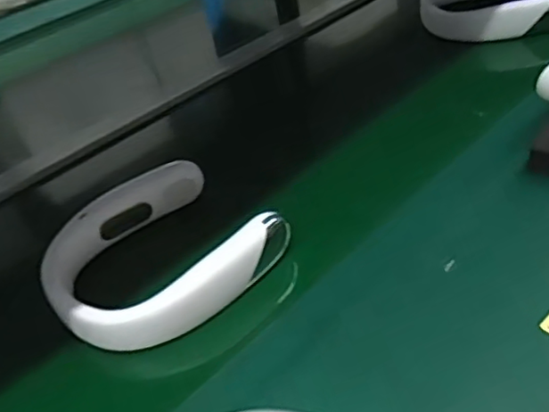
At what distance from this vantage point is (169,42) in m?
1.75

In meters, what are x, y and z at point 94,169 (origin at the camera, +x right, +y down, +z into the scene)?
(-0.511, -0.102, 1.833)

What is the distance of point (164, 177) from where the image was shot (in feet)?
2.20

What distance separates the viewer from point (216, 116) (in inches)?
72.30

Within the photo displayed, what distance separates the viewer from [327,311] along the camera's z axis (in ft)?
1.72

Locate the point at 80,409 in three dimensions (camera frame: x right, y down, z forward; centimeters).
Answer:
(-16.5, 17.6, 54.4)

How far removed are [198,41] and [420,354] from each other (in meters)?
1.49

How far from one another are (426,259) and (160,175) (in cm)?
30.1

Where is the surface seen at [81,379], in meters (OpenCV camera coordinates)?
(-0.165, 0.151, 0.549)

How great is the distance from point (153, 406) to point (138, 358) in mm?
46

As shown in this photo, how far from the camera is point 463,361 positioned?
460 millimetres

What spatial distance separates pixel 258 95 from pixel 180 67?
23.6cm

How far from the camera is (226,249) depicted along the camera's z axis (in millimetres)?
565

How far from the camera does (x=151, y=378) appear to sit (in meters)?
0.56

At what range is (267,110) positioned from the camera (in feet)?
5.80

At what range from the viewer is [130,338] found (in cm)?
53.9

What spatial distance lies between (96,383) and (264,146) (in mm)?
1307

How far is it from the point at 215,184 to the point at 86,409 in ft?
4.56
